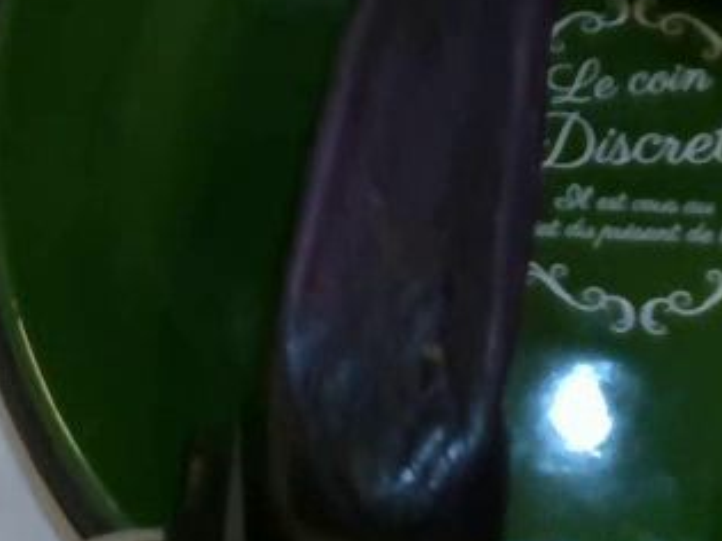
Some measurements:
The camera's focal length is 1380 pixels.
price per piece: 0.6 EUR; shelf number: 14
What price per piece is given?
0.6 EUR per piece
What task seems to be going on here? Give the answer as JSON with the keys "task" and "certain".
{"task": "picking up or placing a long dark purple object over a green surface", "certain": false}
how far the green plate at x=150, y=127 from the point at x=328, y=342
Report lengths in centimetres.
6.5 cm.
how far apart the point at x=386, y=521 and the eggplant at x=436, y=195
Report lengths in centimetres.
5.0 cm.
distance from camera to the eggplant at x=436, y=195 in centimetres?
21.4 cm.
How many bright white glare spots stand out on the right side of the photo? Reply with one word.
One
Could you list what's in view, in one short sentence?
There is a long, shiny dark purple object over a round-edged green surface with white French lettering and scrolls, plus a pale area at the lower left.
